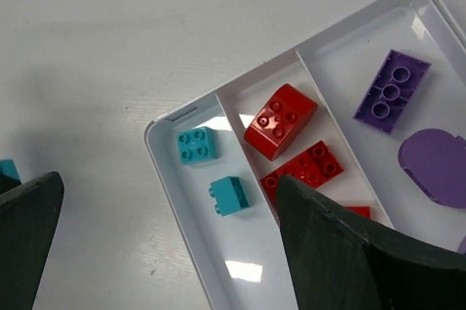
**Question:** How wide is the purple rectangular brick near <402, 71> from the gripper's point of view (centimetres)?
**Answer:** Roughly 3.0 cm.

**Question:** Depth check: which is nearer the camera, the purple rectangular brick near <402, 71> or the small teal brick near <196, 143>?
**Answer:** Closer: the purple rectangular brick

**Question:** how long the purple rectangular brick near <402, 71> is (centimetres)?
**Answer:** I'd put the purple rectangular brick near <402, 71> at 6.1 cm.

**Question:** What's the as-the-crow-flies distance from the small teal brick near <196, 143> to the tray near <237, 250> (centimetres)?
**Answer:** Roughly 10.8 cm in a straight line.

**Question:** Tell me how wide the small teal brick near <196, 143> is. Use centimetres.
**Answer:** roughly 3.6 cm

